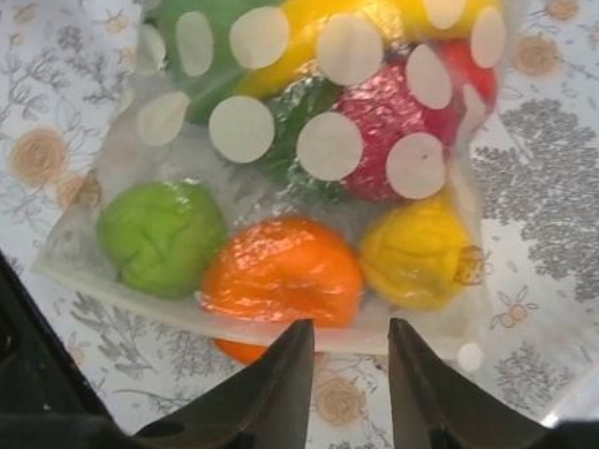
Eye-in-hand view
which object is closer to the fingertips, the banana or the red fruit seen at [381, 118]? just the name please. the red fruit
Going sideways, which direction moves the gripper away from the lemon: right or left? left
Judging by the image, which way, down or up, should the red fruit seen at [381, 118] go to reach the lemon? down
